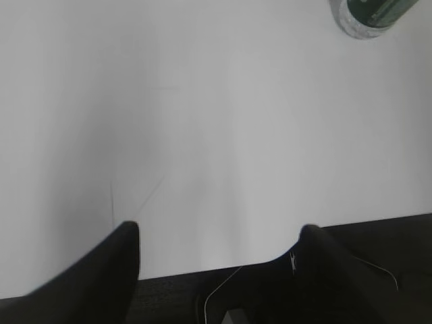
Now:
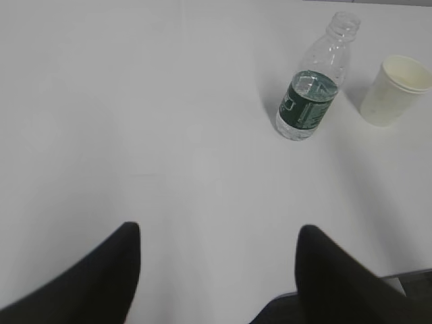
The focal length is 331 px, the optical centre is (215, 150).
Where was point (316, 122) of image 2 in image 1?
[397, 18]
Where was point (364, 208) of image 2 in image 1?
[430, 133]
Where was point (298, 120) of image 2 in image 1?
[373, 16]
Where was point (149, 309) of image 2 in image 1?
[183, 236]
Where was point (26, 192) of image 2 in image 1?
[44, 106]
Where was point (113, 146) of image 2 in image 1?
[136, 46]
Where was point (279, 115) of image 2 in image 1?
[345, 5]
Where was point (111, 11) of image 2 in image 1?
out of view
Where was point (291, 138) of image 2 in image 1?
[356, 37]
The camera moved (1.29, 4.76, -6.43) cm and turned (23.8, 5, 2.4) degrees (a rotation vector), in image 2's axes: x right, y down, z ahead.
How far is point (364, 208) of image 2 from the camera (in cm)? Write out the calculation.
Match in image 1: (430, 133)
Lens distortion: small
Without the rotation = (430, 133) rotated by (-23.8, -5, -2.4) degrees = (404, 264)
Shift in y = 264 - 208 = 56 px
Pixels from centre = 264 - 150 = 114 px
Depth = (focal length × move down - pixels from centre × move ahead) / shift = (331 × 4.76 - 114 × (-6.43)) / 56 = (1575.56 - (-733.02)) / 56 = 2308.58 / 56 = 41.2 cm
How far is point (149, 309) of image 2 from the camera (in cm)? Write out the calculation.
Match in image 1: (183, 236)
Lens distortion: small
Without the rotation = (183, 236) rotated by (-23.8, -5, -2.4) degrees = (150, 417)
Shift in y = 417 - 309 = 108 px
Pixels from centre = 417 - 150 = 267 px
Depth = (focal length × move down - pixels from centre × move ahead) / shift = (331 × 4.76 - 267 × (-6.43)) / 108 = (1575.56 - (-1716.81)) / 108 = 3292.37 / 108 = 30.5 cm
